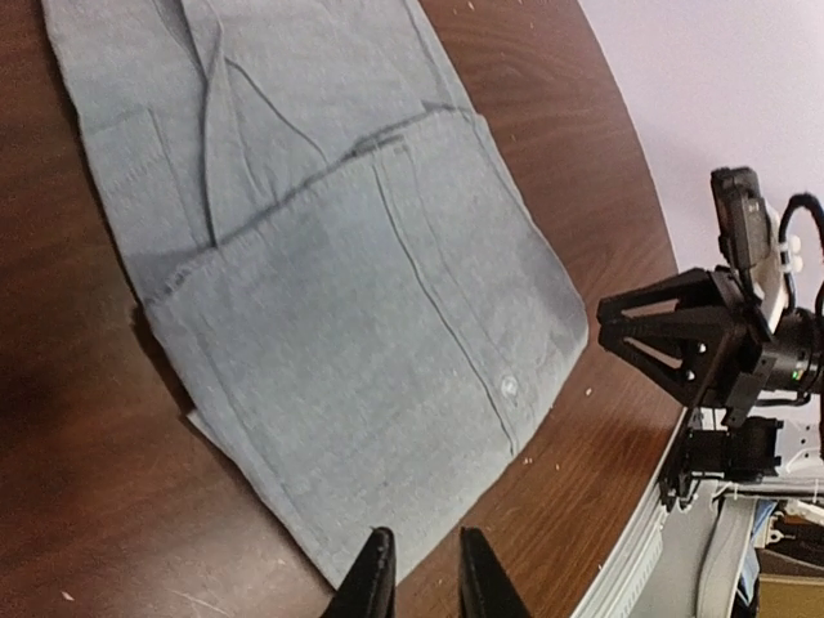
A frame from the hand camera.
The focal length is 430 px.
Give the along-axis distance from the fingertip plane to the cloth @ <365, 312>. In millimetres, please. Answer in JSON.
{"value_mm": 109}

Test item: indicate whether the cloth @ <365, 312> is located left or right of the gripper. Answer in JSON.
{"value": "left"}

